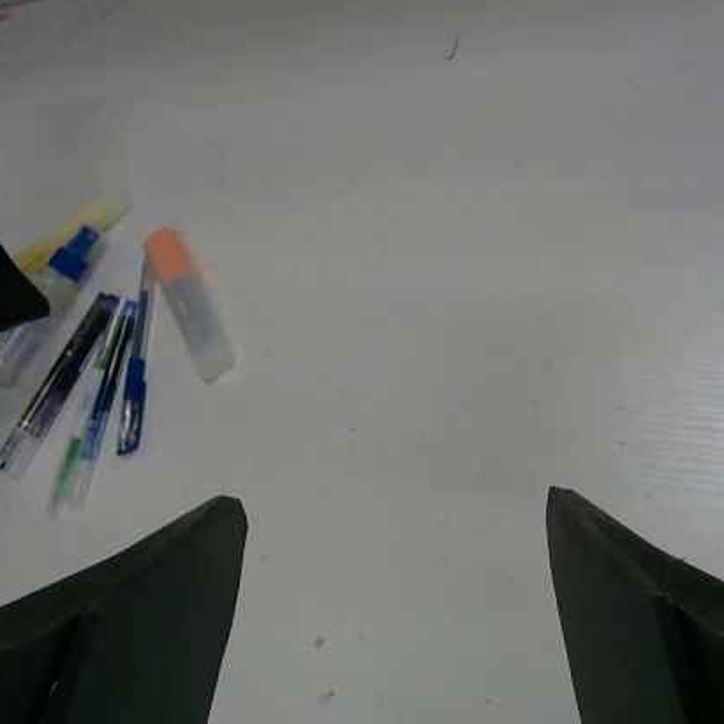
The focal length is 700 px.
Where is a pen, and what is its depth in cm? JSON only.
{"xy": [34, 423], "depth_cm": 47.5}
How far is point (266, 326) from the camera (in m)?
0.43
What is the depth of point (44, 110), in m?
0.58
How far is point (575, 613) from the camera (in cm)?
12.6
